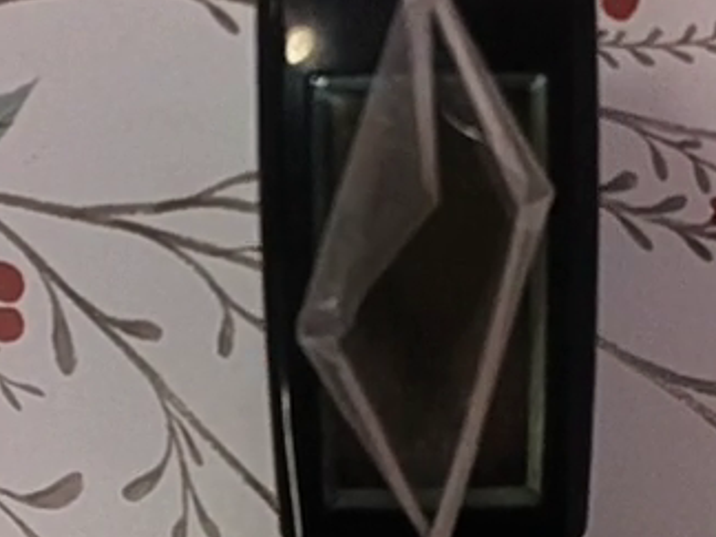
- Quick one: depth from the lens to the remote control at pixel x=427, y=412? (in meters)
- I'd estimate 0.062 meters.
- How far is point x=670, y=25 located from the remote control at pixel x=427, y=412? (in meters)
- That's roughly 0.054 meters.
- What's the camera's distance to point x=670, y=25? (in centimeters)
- About 8.0 centimeters from the camera.
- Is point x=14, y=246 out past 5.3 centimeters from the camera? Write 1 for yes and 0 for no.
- 1
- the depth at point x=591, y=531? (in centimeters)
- It's roughly 9.0 centimeters from the lens.
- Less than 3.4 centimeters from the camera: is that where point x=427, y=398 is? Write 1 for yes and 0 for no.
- 0
